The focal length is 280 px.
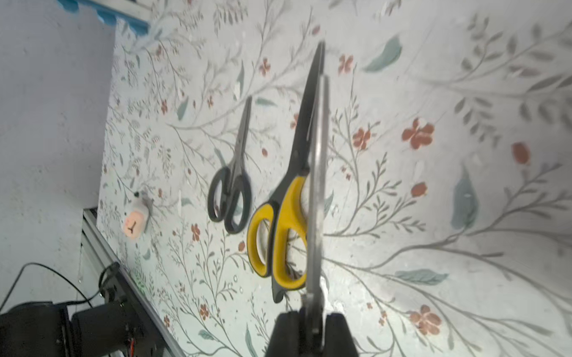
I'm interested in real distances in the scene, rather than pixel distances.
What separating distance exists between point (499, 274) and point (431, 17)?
0.129m

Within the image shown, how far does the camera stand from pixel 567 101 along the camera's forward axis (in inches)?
4.29

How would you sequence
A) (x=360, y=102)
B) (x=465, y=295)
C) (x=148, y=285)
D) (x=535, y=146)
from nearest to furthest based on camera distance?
1. (x=535, y=146)
2. (x=465, y=295)
3. (x=360, y=102)
4. (x=148, y=285)

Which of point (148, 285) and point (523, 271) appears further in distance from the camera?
point (148, 285)

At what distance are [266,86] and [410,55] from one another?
125mm

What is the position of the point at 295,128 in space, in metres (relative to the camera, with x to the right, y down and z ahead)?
(0.008, -0.037, 0.221)

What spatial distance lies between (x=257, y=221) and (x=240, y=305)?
0.085 metres

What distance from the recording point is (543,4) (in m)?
0.114

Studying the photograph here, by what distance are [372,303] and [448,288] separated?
4.7cm

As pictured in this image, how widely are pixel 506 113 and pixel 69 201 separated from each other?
75.9 centimetres

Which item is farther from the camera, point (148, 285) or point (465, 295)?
point (148, 285)

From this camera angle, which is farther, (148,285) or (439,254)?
(148,285)

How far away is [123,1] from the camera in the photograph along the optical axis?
392 mm

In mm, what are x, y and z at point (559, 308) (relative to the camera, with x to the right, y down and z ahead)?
(117, 52, 112)

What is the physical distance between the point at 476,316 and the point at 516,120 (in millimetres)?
91

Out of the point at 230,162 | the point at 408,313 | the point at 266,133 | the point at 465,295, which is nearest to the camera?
the point at 465,295

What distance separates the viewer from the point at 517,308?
0.122 meters

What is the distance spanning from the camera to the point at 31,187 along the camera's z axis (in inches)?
23.24

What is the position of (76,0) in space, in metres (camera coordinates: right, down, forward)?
(-0.255, -0.205, 0.367)

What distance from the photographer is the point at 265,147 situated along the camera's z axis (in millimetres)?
246

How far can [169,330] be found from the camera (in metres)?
0.369

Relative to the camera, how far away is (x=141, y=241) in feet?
1.429

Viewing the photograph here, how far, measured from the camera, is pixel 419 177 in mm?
153
